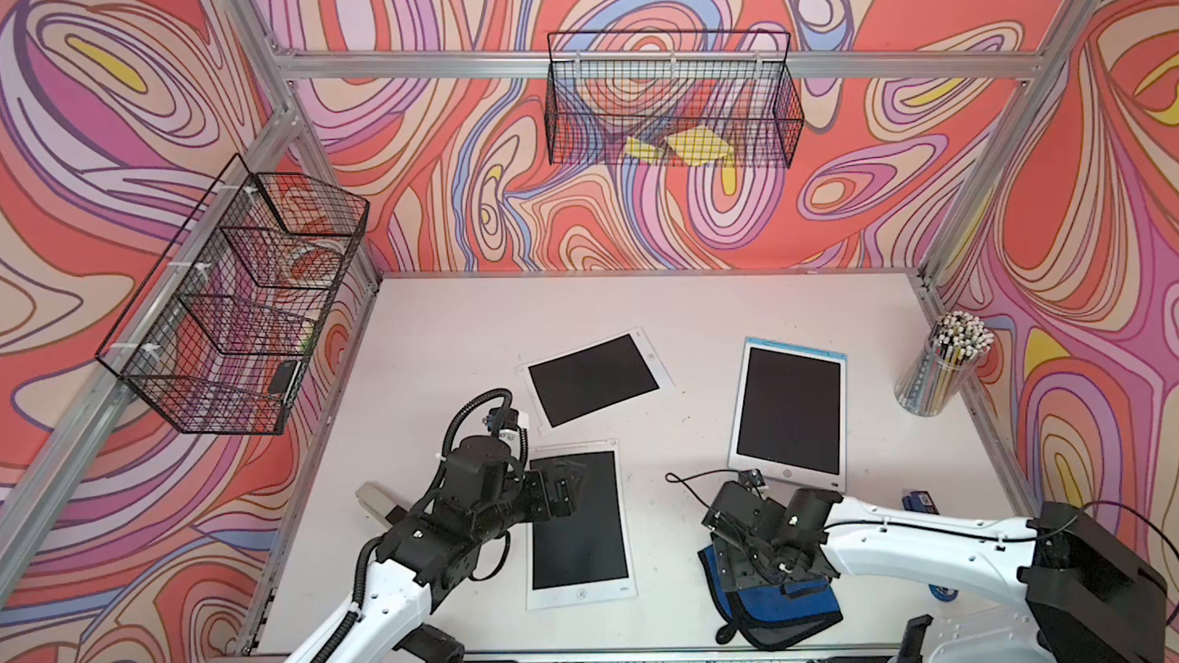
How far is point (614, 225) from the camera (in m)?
1.182
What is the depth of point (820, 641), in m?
0.800
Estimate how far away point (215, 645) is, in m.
0.785
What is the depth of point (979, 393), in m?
1.101
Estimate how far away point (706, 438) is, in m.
0.988
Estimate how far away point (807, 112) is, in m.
1.006
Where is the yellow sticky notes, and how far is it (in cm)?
(696, 146), 93.0 cm
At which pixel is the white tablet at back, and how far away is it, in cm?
(604, 375), 107.3 cm
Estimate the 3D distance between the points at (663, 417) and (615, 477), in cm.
14.3
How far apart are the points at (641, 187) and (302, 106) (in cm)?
59.2
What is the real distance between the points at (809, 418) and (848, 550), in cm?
45.8
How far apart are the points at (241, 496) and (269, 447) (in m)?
0.088
